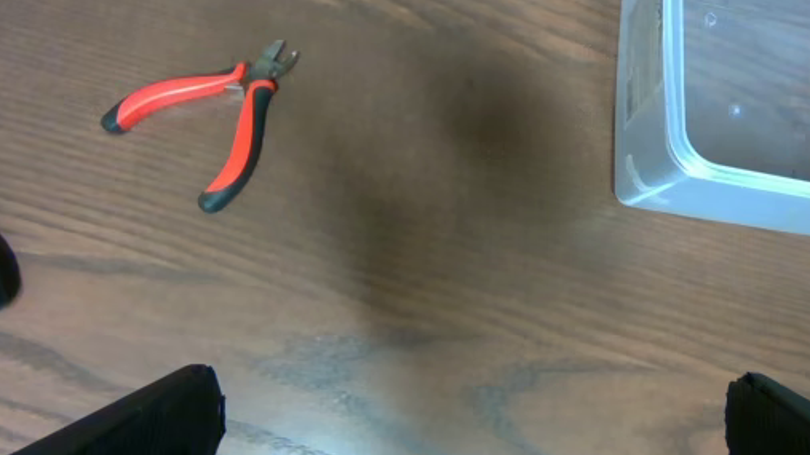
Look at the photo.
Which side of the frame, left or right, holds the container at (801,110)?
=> Right.
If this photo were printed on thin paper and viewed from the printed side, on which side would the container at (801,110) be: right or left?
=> Right.
